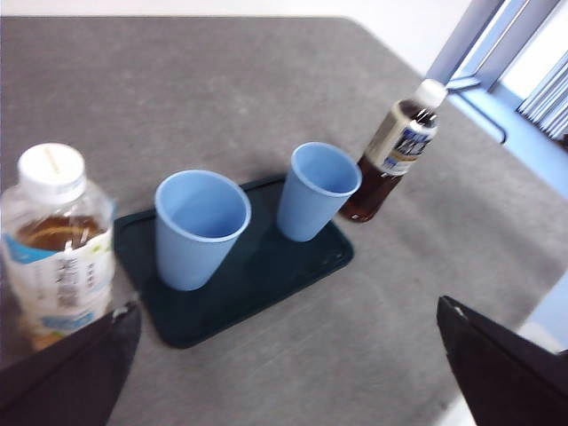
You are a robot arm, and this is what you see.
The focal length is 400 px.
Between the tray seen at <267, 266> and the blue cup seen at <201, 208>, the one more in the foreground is the blue cup.
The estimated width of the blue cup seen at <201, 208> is 3 in.
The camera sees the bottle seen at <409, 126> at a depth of 18 in.
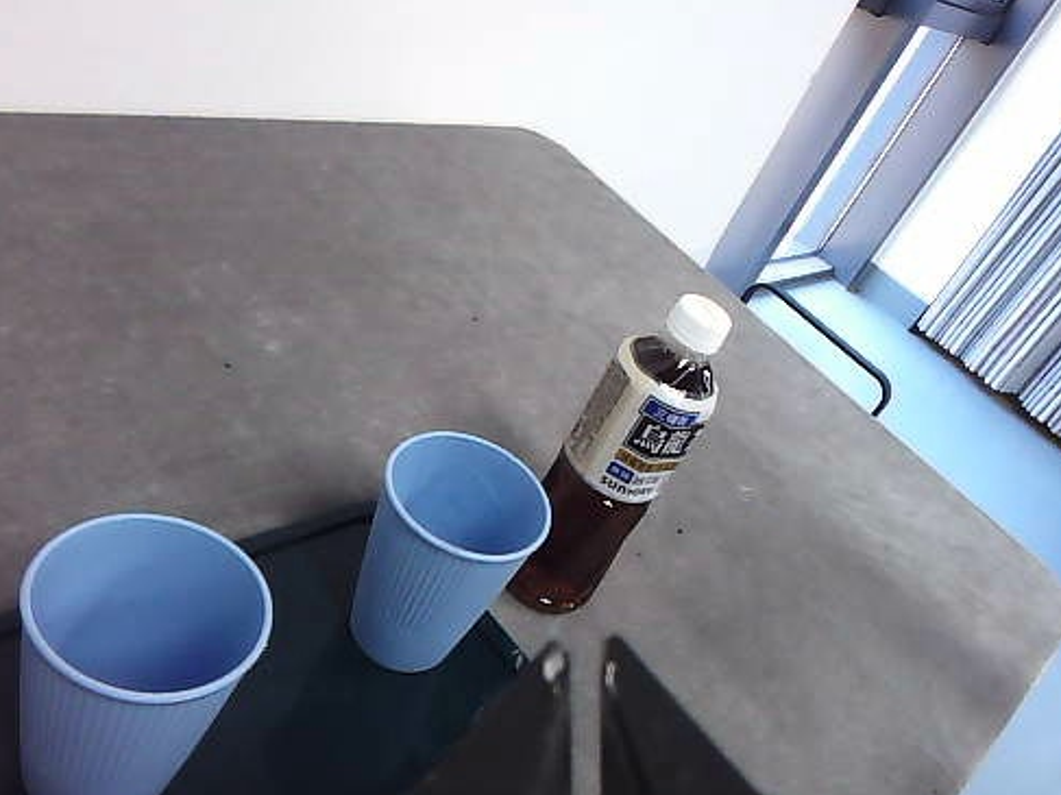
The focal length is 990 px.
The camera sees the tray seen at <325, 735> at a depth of 18 in.
